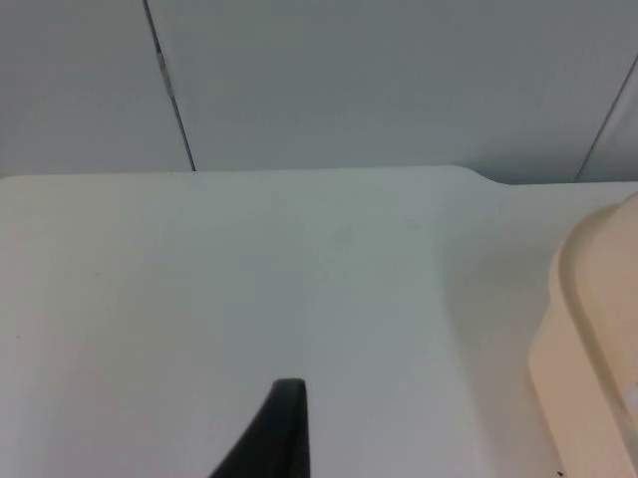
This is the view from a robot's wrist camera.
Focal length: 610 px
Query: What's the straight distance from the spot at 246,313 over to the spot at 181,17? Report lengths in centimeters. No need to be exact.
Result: Approximately 25 cm.
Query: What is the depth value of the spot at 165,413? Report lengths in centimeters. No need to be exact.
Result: The depth is 48 cm.
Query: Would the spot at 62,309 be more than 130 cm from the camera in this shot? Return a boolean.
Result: False
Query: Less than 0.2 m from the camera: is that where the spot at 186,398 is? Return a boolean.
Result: False
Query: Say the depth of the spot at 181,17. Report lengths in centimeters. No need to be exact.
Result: The spot at 181,17 sits about 48 cm away.
